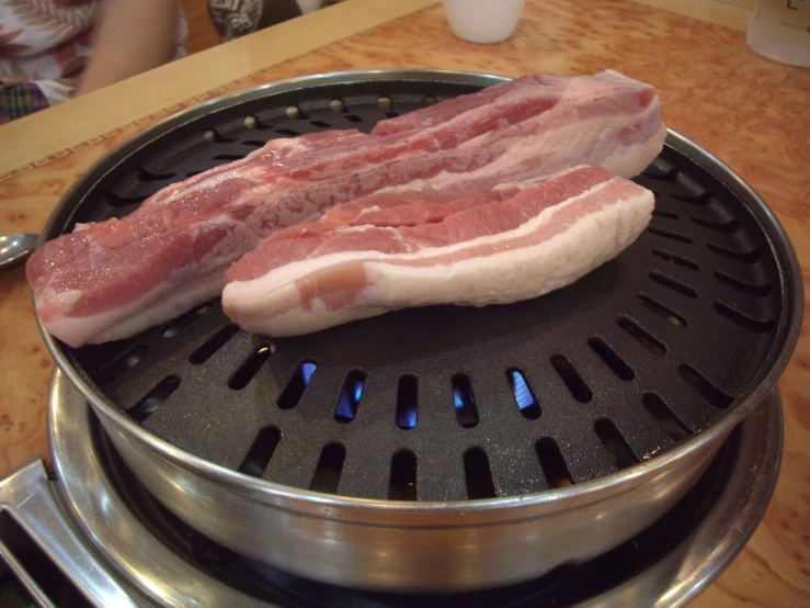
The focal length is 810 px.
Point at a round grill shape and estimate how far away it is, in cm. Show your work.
Location: (444, 378)
Edge pixels: (77, 383), (784, 361)
Span in the image = √((784 − 77)² + (383 − 361)²) = 707 px
True span ≈ 28.4 cm
Depth = focal length × true span / span in the image = 810 × 28.4 / 707 = 32.5 cm
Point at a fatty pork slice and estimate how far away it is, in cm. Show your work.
Location: (326, 178)
Edge pixels: (32, 288), (654, 90)
Span in the image = √((654 − 32)² + (288 − 90)²) = 653 px
True span ≈ 30.3 cm
Depth = focal length × true span / span in the image = 810 × 30.3 / 653 = 37.6 cm
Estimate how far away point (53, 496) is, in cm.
34.2
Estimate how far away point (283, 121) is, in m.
0.480
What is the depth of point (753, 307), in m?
0.363
